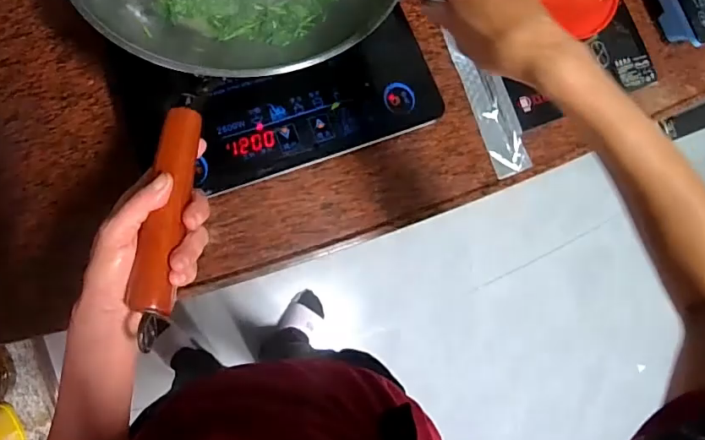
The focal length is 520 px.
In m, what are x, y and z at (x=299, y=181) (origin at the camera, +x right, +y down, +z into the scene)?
(-0.056, -0.041, 0.548)

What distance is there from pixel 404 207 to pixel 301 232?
0.390 ft

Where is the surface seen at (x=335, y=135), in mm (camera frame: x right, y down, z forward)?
(-16, -84, 517)

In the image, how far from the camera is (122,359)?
0.334 meters

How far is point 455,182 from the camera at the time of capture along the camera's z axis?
600 mm

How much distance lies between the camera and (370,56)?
53.3cm

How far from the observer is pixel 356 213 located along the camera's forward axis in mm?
561

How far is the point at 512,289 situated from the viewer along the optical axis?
5.053 feet

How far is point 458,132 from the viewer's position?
23.91 inches

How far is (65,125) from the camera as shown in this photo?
479mm

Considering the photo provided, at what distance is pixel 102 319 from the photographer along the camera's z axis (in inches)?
12.77

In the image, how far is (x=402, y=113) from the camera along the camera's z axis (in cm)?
54.3

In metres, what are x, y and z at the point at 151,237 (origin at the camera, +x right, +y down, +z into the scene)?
(-0.133, 0.014, 0.330)
